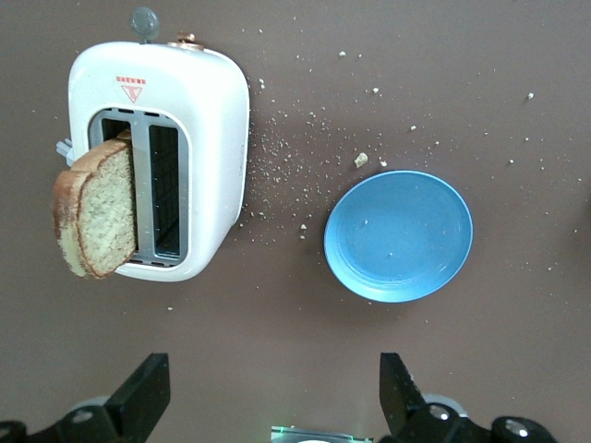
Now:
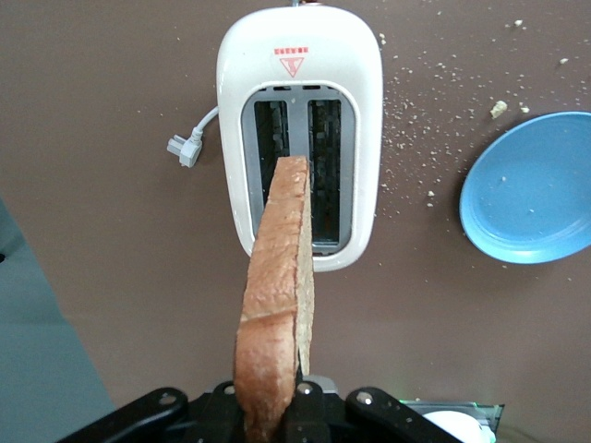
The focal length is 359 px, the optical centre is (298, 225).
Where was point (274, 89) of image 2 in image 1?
[119, 110]
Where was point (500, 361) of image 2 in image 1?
[369, 394]
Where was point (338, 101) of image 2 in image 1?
[176, 130]
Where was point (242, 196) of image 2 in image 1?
hidden
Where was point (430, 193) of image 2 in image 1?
[303, 226]
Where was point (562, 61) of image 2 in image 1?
[412, 128]
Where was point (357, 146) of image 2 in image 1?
[190, 171]
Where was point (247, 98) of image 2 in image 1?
[93, 114]
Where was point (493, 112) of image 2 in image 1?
[356, 161]
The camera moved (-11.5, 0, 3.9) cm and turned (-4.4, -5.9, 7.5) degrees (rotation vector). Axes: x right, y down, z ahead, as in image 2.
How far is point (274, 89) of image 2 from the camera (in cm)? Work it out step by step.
Match in image 1: (119, 110)
Lens distortion: small
Corrected for the turn = (119, 110) rotated by (4.4, 5.9, -7.5) degrees = (145, 107)
Shift in x = 145 - 274 = -129 px
Pixels from centre = 145 - 298 = -153 px
Depth = (focal length * move right - pixels from centre * move ahead) / shift = (359 * (-11.5) - (-153) * 3.9) / (-129) = (-4128.5 - (-596.7)) / (-129) = -3531.8 / (-129) = 27.4 cm
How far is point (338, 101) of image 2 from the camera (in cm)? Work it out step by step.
Match in image 1: (176, 130)
Lens distortion: small
Corrected for the turn = (176, 130) rotated by (4.4, 5.9, -7.5) degrees = (201, 118)
Shift in x = 201 - 338 = -137 px
Pixels from centre = 201 - 298 = -97 px
Depth = (focal length * move right - pixels from centre * move ahead) / shift = (359 * (-11.5) - (-97) * 3.9) / (-137) = (-4128.5 - (-378.3)) / (-137) = -3750.2 / (-137) = 27.4 cm
